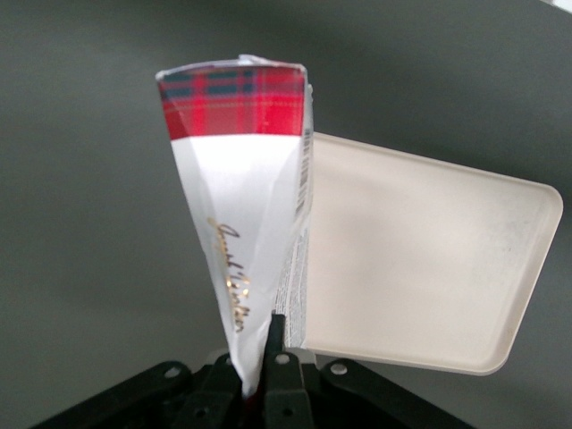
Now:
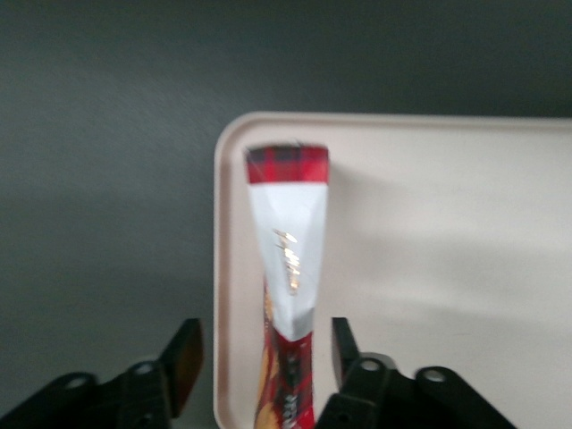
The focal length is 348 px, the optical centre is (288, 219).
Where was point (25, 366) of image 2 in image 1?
[88, 279]
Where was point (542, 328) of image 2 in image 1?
[435, 287]
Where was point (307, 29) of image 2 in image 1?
[331, 76]
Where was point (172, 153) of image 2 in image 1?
hidden
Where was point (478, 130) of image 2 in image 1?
[423, 163]
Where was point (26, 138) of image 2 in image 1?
[113, 112]
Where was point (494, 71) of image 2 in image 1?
[438, 129]
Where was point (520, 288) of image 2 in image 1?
[428, 262]
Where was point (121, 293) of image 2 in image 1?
[171, 235]
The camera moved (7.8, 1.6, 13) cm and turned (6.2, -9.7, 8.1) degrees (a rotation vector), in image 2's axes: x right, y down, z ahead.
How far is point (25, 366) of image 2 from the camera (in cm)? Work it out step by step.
Same point in image 1: (88, 279)
Lens distortion: small
Corrected for the turn = (88, 279) rotated by (-6.2, 9.7, -8.1) degrees = (168, 335)
Disparity in x = 168 − 25 = 143 px
Pixels from centre = 168 − 288 = -120 px
Depth = (focal length × move right − pixels from centre × move ahead) / disparity = (348 × 7.8 − (-120) × 13) / 143 = (2714.4 − (-1560)) / 143 = 4274.4 / 143 = 29.9 cm
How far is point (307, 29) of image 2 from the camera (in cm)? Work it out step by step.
Same point in image 1: (331, 76)
Lens distortion: small
Corrected for the turn = (331, 76) rotated by (-6.2, 9.7, -8.1) degrees = (371, 106)
Disparity in y = 106 − 29 = 77 px
Pixels from centre = 106 − 219 = -113 px
Depth = (focal length × move down − pixels from centre × move ahead) / disparity = (348 × 1.6 − (-113) × 13) / 77 = (556.8 − (-1469)) / 77 = 2025.8 / 77 = 26.3 cm
